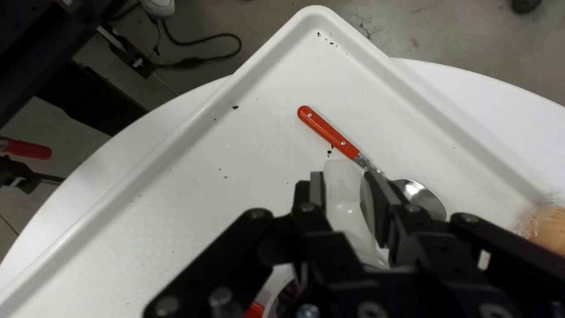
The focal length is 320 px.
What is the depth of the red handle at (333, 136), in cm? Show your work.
Actual size ≈ 8.4 cm
Edges: (299, 108), (356, 155)
Size in pixels = √((356 - 299)² + (155 - 108)²) = 74 px
Distance from the camera = focal length × actual size / size in pixels = 320 × 8.4 / 74 = 36.3 cm
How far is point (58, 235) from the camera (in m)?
0.392
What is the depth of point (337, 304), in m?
0.078
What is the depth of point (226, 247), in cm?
10.2
